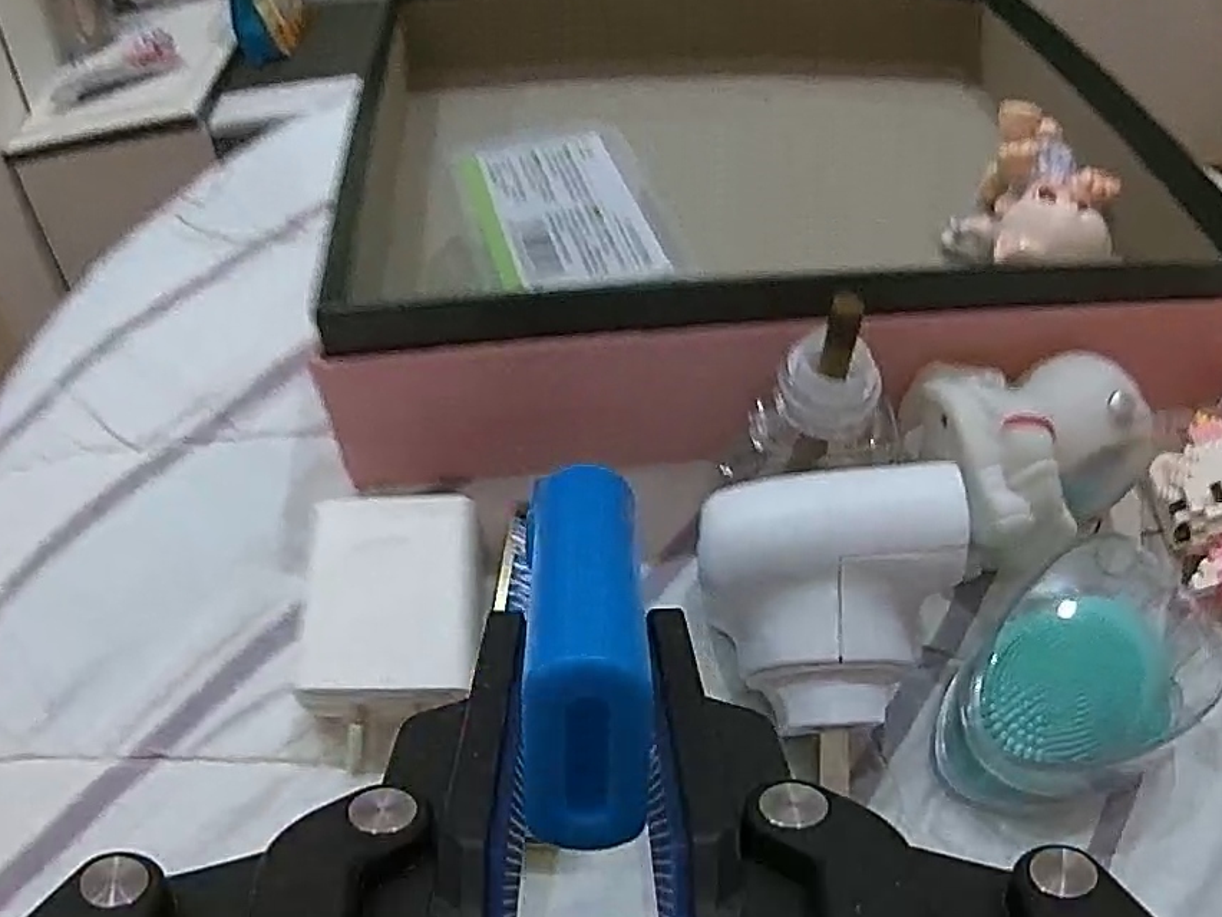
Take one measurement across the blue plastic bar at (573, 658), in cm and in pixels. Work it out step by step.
Real span ≈ 1.5 cm
Opposite edges: (521, 661), (650, 654)
Span in pixels = √((650 − 521)² + (661 − 654)²) = 129 px
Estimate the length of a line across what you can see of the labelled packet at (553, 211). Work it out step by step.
Real span ≈ 4.9 cm
Opposite edges: (472, 221), (641, 202)
Span in pixels = √((641 − 472)² + (221 − 202)²) = 170 px
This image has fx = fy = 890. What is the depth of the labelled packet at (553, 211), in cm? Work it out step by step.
Depth = focal length × real span / span in pixels = 890 × 4.9 / 170 = 25.7 cm
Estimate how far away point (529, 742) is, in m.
0.095
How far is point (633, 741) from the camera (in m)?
0.096
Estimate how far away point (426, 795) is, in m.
0.079
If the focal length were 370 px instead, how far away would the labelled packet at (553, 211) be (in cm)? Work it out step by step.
Depth = focal length × real span / span in pixels = 370 × 4.9 / 170 = 10.7 cm
